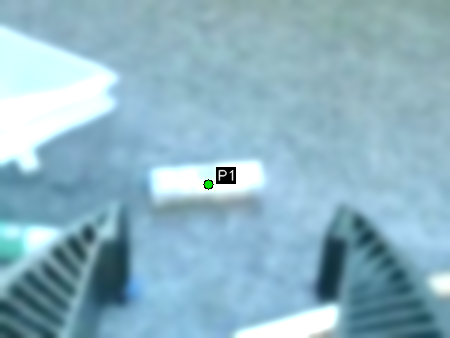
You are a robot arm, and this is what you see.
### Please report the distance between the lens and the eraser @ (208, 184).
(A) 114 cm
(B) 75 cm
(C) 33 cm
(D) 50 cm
C

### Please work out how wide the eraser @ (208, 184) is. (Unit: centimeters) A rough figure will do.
2 cm

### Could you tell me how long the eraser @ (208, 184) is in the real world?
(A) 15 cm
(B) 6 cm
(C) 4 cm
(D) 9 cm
B

